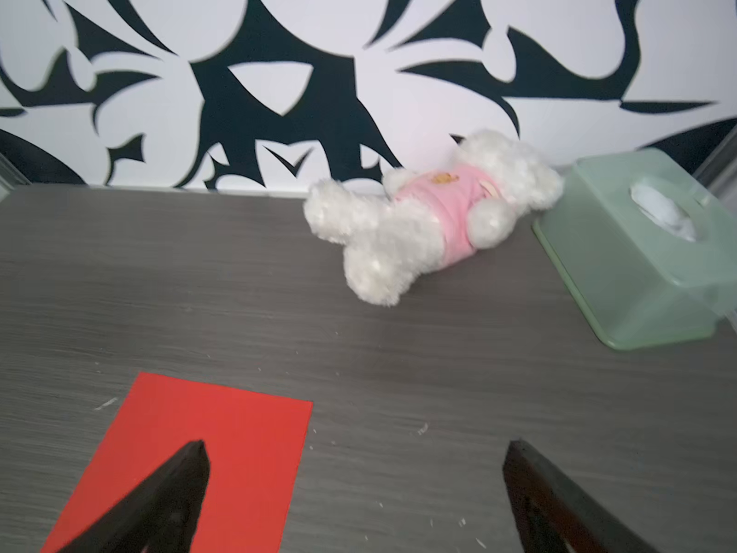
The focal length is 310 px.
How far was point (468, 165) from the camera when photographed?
0.378m

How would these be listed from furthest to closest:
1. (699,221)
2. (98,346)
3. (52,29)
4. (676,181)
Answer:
1. (52,29)
2. (98,346)
3. (676,181)
4. (699,221)

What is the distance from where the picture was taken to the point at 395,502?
26.7 centimetres

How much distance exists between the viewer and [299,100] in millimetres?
430

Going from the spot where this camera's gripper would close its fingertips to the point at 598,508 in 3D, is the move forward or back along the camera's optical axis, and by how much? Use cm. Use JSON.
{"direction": "back", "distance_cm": 3.3}

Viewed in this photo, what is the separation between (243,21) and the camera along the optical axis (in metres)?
0.372

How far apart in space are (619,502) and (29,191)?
0.985 meters

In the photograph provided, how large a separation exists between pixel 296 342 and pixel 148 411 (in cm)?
16.8

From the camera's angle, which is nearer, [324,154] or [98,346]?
[98,346]

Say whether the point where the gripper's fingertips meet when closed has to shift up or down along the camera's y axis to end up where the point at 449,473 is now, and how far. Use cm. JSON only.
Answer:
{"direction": "down", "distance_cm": 11.4}

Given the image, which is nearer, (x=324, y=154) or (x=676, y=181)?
(x=676, y=181)

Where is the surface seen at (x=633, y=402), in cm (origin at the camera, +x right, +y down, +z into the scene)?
(25.5, 11.4, 30.2)

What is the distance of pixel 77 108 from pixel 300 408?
56.7 cm

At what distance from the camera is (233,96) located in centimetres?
43.8

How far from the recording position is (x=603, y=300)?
0.340 m

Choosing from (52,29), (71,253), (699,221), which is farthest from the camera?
(71,253)

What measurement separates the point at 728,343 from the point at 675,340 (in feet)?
0.181

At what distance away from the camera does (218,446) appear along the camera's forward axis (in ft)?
0.989

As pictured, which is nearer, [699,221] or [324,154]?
[699,221]

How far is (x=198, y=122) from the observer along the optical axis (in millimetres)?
473

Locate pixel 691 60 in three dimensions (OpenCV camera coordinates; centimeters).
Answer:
(35.5, -22.1, 34.9)

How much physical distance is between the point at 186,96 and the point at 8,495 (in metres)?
0.478

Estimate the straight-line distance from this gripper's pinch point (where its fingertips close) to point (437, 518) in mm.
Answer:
223

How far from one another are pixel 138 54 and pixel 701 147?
2.466 feet

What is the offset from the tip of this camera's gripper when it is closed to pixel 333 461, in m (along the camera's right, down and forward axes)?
(-0.032, 0.111, 0.193)

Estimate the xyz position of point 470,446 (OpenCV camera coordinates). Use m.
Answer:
(0.095, 0.148, 0.288)

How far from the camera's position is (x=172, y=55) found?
411 millimetres
